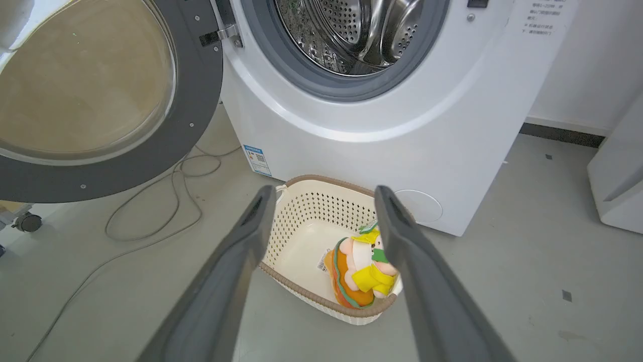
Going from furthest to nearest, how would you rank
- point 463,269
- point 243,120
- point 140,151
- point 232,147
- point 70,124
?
point 232,147 → point 243,120 → point 463,269 → point 140,151 → point 70,124

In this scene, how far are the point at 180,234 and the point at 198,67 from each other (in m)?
0.47

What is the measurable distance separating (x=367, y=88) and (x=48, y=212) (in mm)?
1134

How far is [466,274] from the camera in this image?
1.708 feet

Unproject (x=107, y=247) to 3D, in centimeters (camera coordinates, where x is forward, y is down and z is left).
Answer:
(67.5, 19.8, 59.7)

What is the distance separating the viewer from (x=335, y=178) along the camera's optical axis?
0.60 m

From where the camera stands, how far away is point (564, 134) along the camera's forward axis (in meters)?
0.74

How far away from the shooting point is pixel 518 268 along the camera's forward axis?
516 mm

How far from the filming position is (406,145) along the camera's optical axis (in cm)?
44.6

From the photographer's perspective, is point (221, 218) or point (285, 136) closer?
point (285, 136)

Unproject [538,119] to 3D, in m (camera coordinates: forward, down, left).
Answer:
(0.748, -0.179, -0.684)

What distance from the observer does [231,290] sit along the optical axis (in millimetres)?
66

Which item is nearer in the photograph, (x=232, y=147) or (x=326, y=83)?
(x=326, y=83)

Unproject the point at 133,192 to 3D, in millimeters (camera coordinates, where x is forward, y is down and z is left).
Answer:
(836, 53, 640)

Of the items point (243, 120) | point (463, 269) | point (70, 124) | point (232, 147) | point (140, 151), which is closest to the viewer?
point (70, 124)

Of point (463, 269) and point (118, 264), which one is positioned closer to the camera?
point (463, 269)

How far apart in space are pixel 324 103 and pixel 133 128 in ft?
1.13

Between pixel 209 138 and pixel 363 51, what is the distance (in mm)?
688

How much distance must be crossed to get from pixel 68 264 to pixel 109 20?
0.68 meters

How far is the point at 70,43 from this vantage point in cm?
32.3

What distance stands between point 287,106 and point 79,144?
1.201 feet

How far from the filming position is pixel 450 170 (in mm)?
439

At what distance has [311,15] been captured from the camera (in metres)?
0.67
